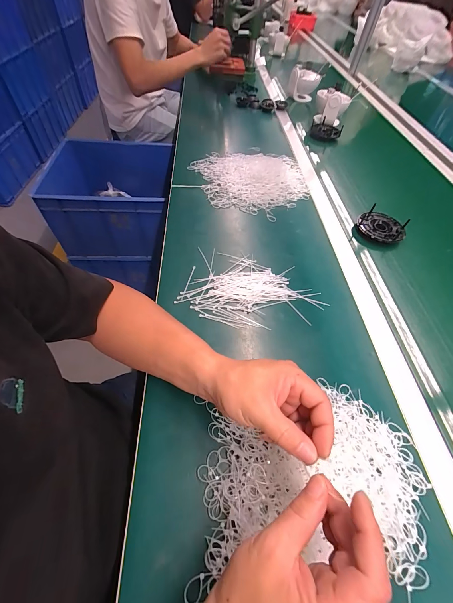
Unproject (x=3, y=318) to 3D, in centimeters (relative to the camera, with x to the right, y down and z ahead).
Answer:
(-18.1, 1.4, 21.1)

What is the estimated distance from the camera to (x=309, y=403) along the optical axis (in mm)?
242

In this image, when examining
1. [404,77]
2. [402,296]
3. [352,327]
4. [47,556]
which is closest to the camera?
[47,556]

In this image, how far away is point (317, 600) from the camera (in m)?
0.157

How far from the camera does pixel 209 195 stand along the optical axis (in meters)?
0.619

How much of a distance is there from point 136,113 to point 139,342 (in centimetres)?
123.8

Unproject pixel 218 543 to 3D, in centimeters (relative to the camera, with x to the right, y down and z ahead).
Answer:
(-0.8, 24.1, 25.8)

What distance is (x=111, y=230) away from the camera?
0.966m

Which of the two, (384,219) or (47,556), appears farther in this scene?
(384,219)

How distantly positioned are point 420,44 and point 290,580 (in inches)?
87.74

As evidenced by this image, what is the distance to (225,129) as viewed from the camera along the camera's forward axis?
1.042 metres

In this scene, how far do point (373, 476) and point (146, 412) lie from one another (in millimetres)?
272

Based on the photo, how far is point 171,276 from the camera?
457 mm

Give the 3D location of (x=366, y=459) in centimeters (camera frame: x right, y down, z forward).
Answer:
(15.8, 17.9, 29.4)

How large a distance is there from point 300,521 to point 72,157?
4.588 feet

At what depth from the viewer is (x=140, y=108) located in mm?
1153

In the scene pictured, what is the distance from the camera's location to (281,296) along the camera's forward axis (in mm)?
450

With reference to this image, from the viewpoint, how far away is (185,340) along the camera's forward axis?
0.983 feet

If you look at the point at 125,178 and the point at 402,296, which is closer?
the point at 402,296

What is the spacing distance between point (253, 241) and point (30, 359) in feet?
1.360

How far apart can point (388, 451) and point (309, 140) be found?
93.6 cm

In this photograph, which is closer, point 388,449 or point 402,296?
point 388,449

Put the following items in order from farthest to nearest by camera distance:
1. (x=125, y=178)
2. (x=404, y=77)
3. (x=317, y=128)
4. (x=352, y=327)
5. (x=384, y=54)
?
1. (x=384, y=54)
2. (x=404, y=77)
3. (x=125, y=178)
4. (x=317, y=128)
5. (x=352, y=327)
